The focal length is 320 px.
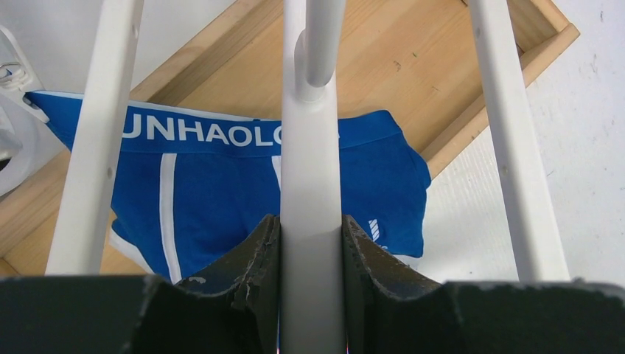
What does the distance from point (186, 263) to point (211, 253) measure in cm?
2.1

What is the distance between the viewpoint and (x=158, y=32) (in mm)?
323

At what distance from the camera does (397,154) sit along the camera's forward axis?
1.000 ft

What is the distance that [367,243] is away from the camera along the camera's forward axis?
0.10 meters

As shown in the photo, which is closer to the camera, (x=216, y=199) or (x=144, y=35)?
(x=216, y=199)

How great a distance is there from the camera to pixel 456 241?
355mm

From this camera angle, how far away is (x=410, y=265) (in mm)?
342

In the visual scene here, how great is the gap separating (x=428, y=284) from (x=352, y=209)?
0.21m

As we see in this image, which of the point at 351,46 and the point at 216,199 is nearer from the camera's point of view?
the point at 216,199

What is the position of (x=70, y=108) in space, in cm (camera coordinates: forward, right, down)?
(21.1, -16.2, -5.6)

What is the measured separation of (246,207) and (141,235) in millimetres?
86

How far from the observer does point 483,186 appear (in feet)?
1.17

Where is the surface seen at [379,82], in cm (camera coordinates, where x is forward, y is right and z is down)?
(33.9, 6.8, -11.6)

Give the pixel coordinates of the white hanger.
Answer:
(311, 184)

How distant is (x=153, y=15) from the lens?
32.4 cm

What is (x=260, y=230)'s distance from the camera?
0.12 meters

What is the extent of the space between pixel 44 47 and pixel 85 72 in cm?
4.3

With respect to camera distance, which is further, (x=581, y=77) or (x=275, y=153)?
(x=581, y=77)
